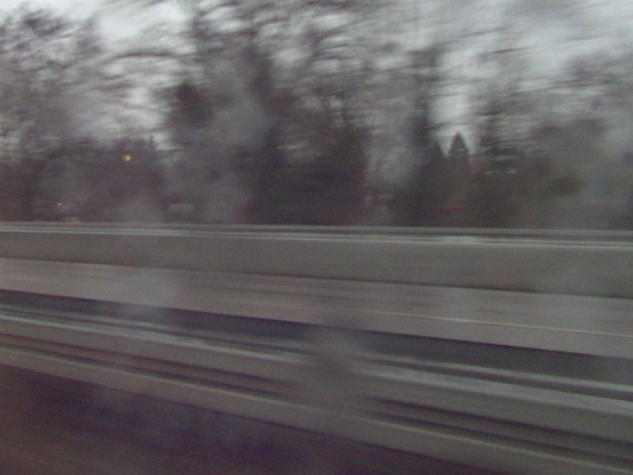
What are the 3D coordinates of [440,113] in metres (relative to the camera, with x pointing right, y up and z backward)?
(3.09, 3.10, -21.35)

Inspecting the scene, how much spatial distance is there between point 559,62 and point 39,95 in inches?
778

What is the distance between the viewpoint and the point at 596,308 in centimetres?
310

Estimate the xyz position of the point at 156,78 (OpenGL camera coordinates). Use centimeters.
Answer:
(-551, 532, -2718)

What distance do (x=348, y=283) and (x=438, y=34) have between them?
19.4 m

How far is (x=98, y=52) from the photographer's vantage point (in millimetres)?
28585

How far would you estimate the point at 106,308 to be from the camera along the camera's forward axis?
10.2 meters

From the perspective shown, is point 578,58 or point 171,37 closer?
point 578,58

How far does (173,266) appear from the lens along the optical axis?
13.9 ft

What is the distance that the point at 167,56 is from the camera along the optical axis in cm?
2773

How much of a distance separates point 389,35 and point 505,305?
55.8ft

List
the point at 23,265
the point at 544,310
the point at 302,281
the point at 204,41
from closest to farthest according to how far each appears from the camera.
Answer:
the point at 544,310 → the point at 302,281 → the point at 23,265 → the point at 204,41

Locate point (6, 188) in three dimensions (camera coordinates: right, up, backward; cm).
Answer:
(-1245, 190, -3109)

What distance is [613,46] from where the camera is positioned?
21.2m

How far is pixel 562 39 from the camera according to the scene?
61.9 feet

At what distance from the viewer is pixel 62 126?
99.0 feet

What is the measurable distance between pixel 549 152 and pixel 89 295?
1343 centimetres

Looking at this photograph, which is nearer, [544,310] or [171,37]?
[544,310]

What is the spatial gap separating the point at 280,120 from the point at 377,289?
26.2m

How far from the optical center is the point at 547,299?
127 inches

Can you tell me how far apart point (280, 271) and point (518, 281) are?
3.62 ft

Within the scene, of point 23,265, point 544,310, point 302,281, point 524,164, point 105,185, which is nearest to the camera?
point 544,310

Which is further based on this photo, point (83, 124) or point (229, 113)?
point (83, 124)
